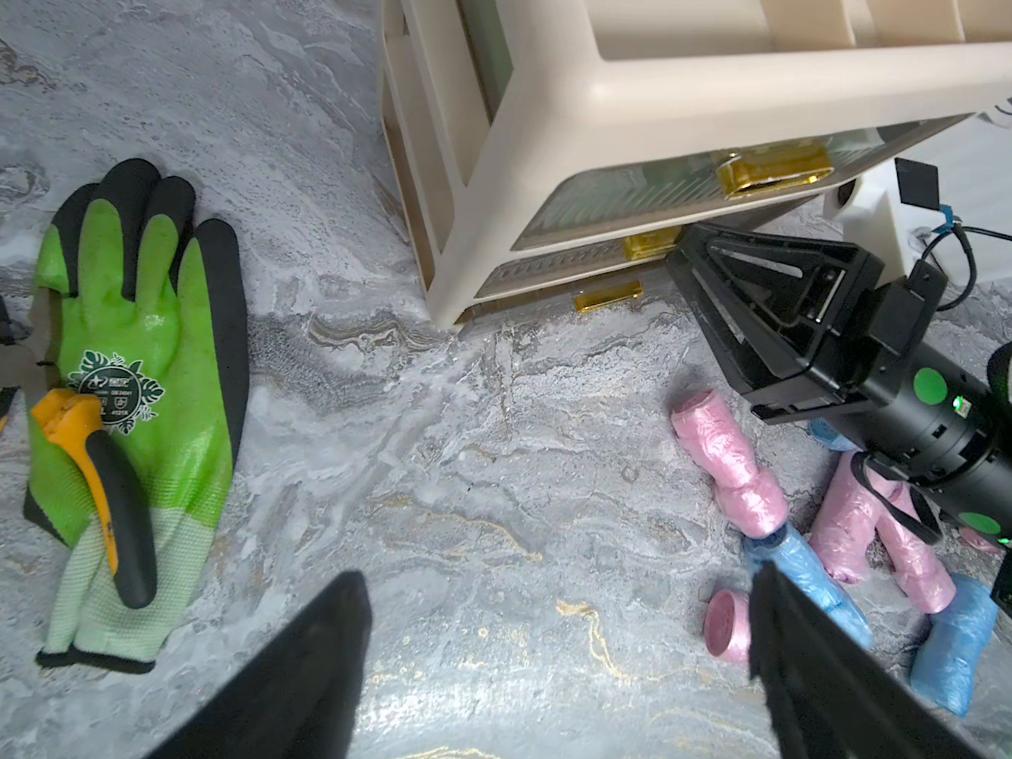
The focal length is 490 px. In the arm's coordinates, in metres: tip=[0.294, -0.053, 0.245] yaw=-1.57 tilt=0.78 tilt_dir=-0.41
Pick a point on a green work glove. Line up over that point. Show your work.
Green work glove: pixel (145, 276)
Spot straight below the gripper: (429, 494)
Offset right in the image ≈ -0.157 m
Offset up in the image ≈ 0.112 m
Image right, in the arm's axes = (cos(yaw), sin(yaw)) = (cos(-1.57), sin(-1.57)) = (0.001, -1.000)
Image up, in the arm's axes = (-sin(yaw), cos(yaw)) = (1.000, 0.001)
Move = offset right × image right + offset up × image up = -0.157 × (0.001, -1.000) + 0.112 × (1.000, 0.001) = (0.112, 0.157) m
Goal = tip + move = (0.294, -0.053) + (0.112, 0.157) = (0.406, 0.104) m
Length of the move = √(0.112² + 0.157²) = 0.193 m
Already lined up (within 0.02 m)? 0.193 ≥ 0.02, so no
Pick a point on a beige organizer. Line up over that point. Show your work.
Beige organizer: pixel (644, 69)
Spot straight below the gripper: (429, 494)
Offset right in the image ≈ 0.012 m
Offset up in the image ≈ 0.102 m
Image right, in the arm's axes = (cos(yaw), sin(yaw)) = (cos(-1.57), sin(-1.57)) = (0.001, -1.000)
Image up, in the arm's axes = (-sin(yaw), cos(yaw)) = (1.000, 0.001)
Move = offset right × image right + offset up × image up = 0.012 × (0.001, -1.000) + 0.102 × (1.000, 0.001) = (0.102, -0.012) m
Goal = tip + move = (0.294, -0.053) + (0.102, -0.012) = (0.396, -0.065) m
Length of the move = √(0.102² + (-0.012)²) = 0.103 m
Already lined up (within 0.02 m)? 0.103 ≥ 0.02, so no
